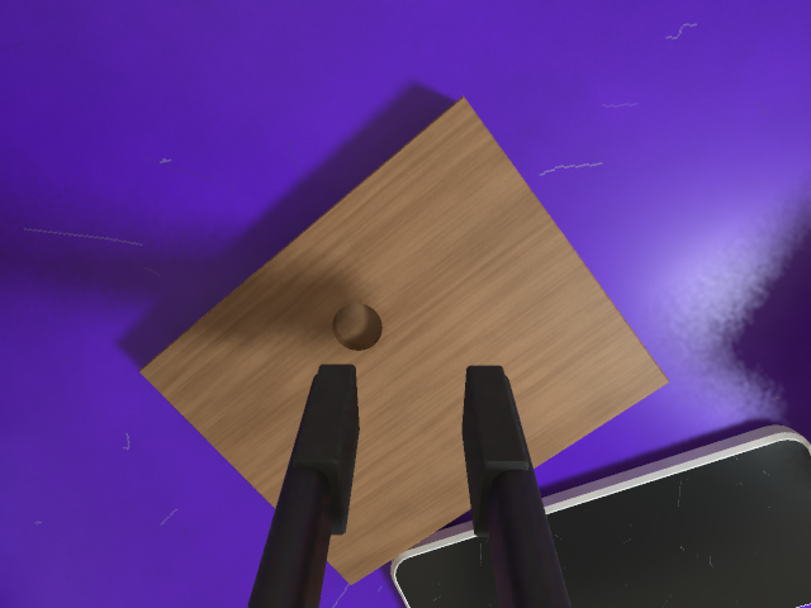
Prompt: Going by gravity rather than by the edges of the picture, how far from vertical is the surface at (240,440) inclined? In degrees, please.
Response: Roughly 90°.

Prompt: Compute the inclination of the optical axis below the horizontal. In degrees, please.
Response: Roughly 75°.

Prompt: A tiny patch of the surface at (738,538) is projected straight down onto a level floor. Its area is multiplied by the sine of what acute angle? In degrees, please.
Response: Roughly 90°.

